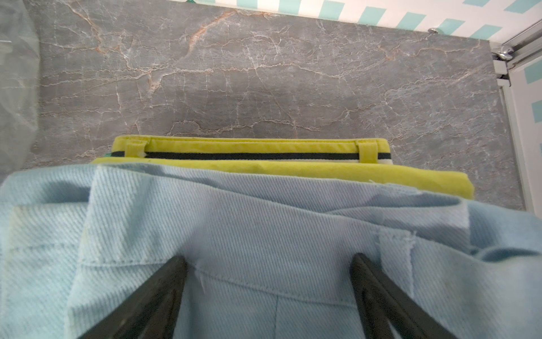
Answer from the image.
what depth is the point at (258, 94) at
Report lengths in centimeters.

22.9 cm

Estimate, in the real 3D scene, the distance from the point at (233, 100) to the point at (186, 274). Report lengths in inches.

7.0 in

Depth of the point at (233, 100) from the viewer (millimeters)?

224 mm

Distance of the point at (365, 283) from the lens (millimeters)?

83 mm

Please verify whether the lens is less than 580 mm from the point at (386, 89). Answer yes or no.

Yes

